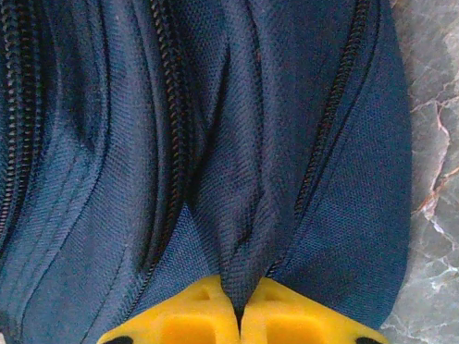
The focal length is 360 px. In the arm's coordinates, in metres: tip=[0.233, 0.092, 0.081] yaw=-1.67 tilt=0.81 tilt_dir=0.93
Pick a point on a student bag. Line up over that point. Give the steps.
Student bag: pixel (244, 219)
Spot straight below the gripper: (282, 278)
Error right in the image ≈ 0.010 m (measured parallel to the ground, though from here the point appears left of the landing spot)
Error up in the image ≈ 0.023 m
Image right, in the arm's axes = (cos(yaw), sin(yaw)) = (cos(-1.67), sin(-1.67)) = (-0.099, -0.995)
Image up, in the arm's axes = (-sin(yaw), cos(yaw)) = (0.995, -0.099)
Move = error right × image right + error up × image up = 0.010 × (-0.099, -0.995) + 0.023 × (0.995, -0.099) = (0.022, -0.012) m
New position = tip + move = (0.233, 0.092) + (0.022, -0.012) = (0.255, 0.080) m
Distance to move = √(0.022² + (-0.012)²) = 0.025 m
Lined up to begin with (within 0.02 m)? 0.025 ≥ 0.02, so no
